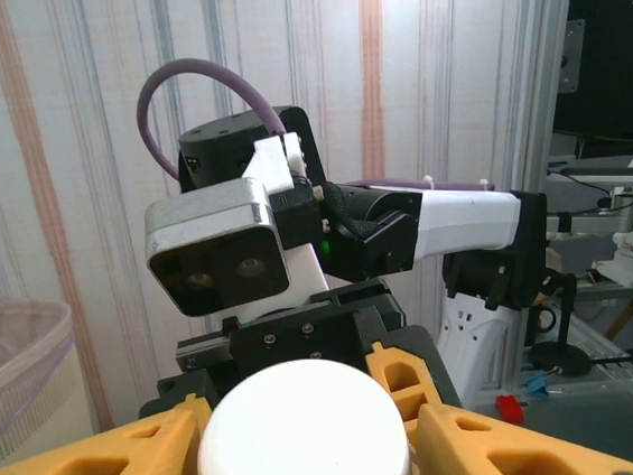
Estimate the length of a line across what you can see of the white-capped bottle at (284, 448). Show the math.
Real size: about 3.8 cm
Edges: (199, 448), (408, 448)
Apparent size = 408 - 199 = 209 px
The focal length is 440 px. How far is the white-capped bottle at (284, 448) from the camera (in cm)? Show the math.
Distance from the camera = focal length * real size / apparent size = 440 * 3.8 / 209 = 8.0 cm
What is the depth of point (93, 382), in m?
0.81
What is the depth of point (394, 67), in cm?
65.3
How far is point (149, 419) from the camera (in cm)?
8.5
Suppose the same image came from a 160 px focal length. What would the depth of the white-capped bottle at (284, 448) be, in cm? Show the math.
Distance from the camera = focal length * real size / apparent size = 160 * 3.8 / 209 = 2.9 cm
